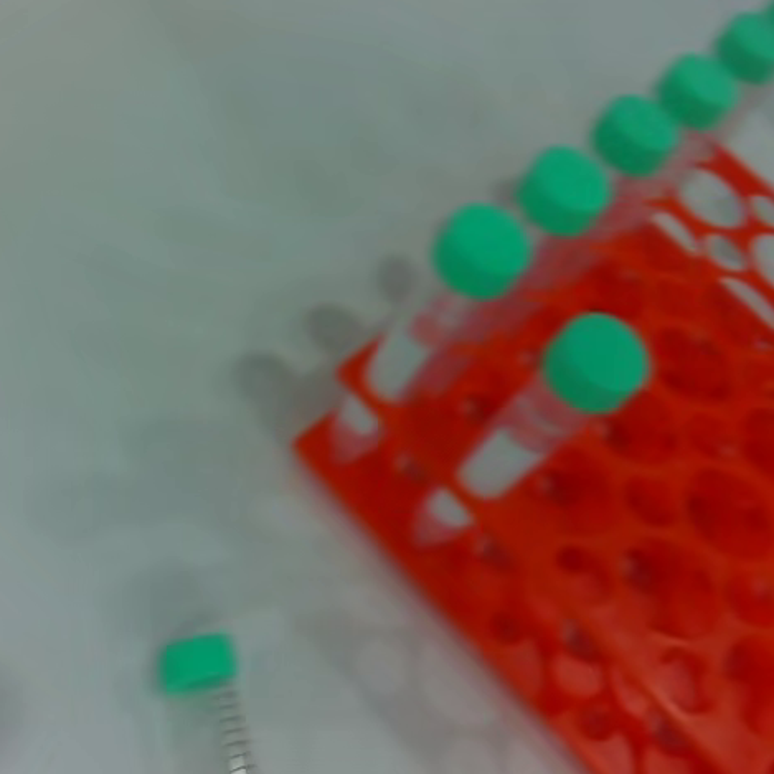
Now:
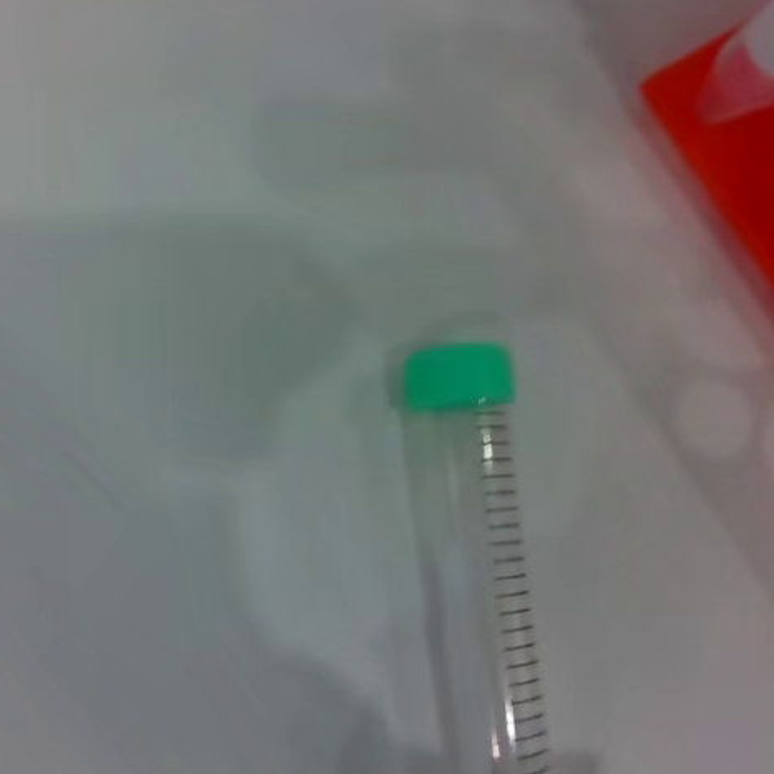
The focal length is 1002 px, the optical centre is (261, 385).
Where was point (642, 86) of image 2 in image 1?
[292, 444]
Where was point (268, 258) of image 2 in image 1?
[51, 593]
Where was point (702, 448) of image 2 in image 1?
[377, 688]
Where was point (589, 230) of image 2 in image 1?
[277, 543]
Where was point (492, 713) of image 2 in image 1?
out of view
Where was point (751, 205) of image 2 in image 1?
[377, 514]
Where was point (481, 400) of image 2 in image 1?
[215, 675]
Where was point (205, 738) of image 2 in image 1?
out of view
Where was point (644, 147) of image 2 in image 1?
[305, 483]
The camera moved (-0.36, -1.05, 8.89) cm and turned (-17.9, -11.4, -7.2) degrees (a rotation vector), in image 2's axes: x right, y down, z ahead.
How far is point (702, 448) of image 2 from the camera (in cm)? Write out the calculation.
Match in image 1: (377, 688)
Lens distortion: small
With the camera's turn undone = (377, 688) rotated by (17.9, 11.4, 7.2) degrees = (557, 396)
Shift in x = 557 − 702 = -145 px
Pixels from centre = 557 − 261 = 296 px
Depth = (focal length × move right − pixels from centre × move ahead) ÷ shift = (1002 × (-0.36) − 296 × 8.89) ÷ (-145) = (-360.72 − 2631.44) ÷ (-145) = -2992.16 ÷ (-145) = 20.6 cm
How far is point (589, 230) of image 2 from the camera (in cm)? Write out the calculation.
Match in image 1: (277, 543)
Lens distortion: small
With the camera's turn undone = (277, 543) rotated by (17.9, 11.4, 7.2) degrees = (480, 241)
Shift in x = 480 − 589 = -109 px
Pixels from centre = 480 − 261 = 219 px
Depth = (focal length × move right − pixels from centre × move ahead) ÷ shift = (1002 × (-0.36) − 219 × 8.89) ÷ (-109) = (-360.72 − 1946.91) ÷ (-109) = -2307.63 ÷ (-109) = 21.2 cm
